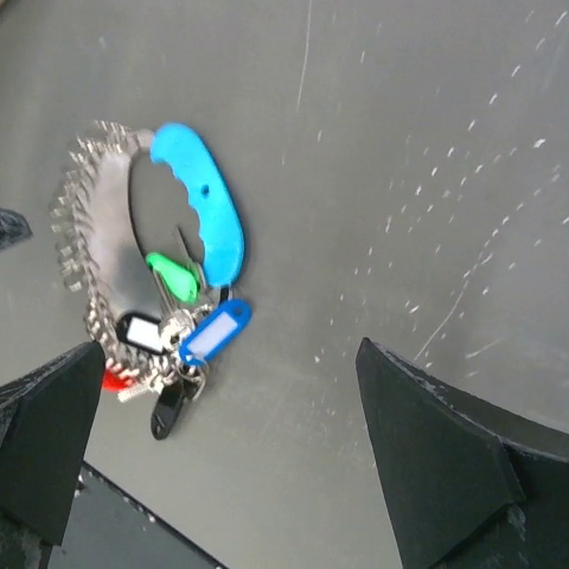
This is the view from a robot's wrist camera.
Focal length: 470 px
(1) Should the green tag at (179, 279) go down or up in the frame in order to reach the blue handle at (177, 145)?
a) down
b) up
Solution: b
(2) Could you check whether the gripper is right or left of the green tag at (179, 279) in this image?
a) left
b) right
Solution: b
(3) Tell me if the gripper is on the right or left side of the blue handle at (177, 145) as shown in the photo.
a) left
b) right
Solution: b
